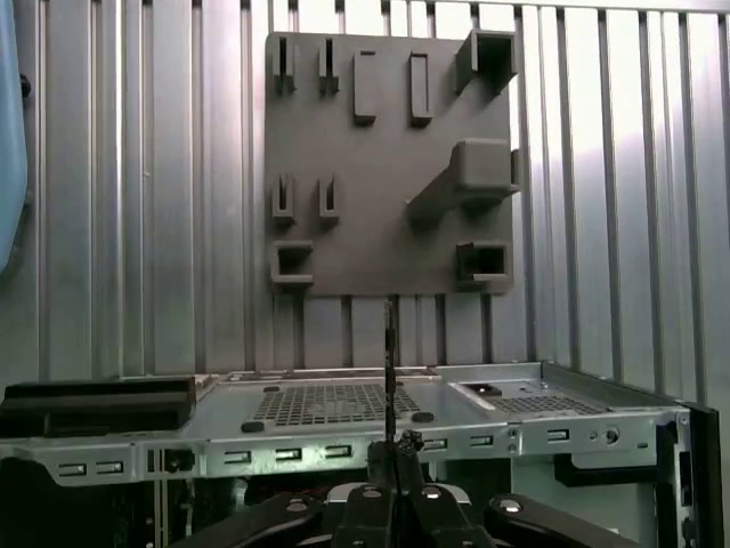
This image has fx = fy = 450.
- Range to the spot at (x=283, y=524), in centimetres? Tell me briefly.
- The spot at (x=283, y=524) sits 9.9 centimetres from the camera.
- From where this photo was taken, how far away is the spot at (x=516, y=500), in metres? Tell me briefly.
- The camera sees the spot at (x=516, y=500) at a depth of 0.111 metres.
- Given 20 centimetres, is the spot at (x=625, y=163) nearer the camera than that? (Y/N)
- N
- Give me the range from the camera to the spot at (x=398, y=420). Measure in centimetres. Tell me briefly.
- The range from the camera to the spot at (x=398, y=420) is 21.8 centimetres.
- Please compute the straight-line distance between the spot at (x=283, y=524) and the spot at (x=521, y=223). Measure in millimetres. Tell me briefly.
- Between the spot at (x=283, y=524) and the spot at (x=521, y=223), the distance is 347 millimetres.
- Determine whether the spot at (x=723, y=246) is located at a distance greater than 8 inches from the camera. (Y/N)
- Y
